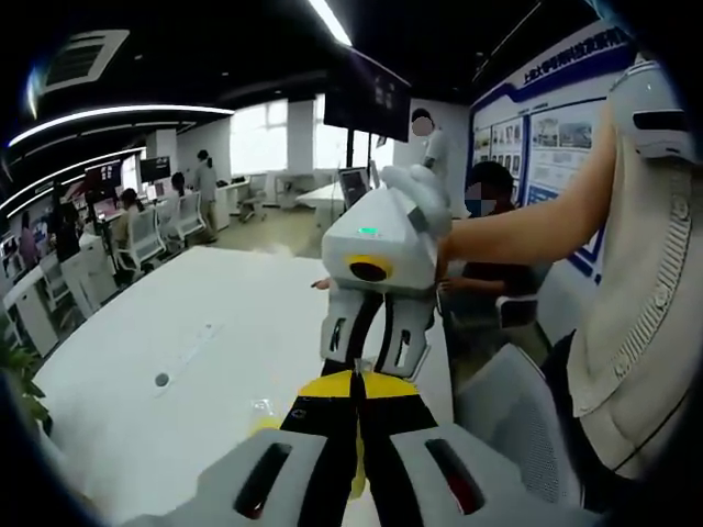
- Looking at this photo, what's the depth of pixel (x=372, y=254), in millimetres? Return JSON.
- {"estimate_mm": 129}
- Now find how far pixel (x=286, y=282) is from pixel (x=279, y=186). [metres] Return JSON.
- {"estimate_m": 4.628}
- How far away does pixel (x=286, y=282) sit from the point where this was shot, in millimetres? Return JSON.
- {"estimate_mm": 756}
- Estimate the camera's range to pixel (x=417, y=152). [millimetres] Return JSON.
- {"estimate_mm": 4137}
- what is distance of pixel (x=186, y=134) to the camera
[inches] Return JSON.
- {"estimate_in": 176.5}
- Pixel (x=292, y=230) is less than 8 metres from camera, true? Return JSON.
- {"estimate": true}
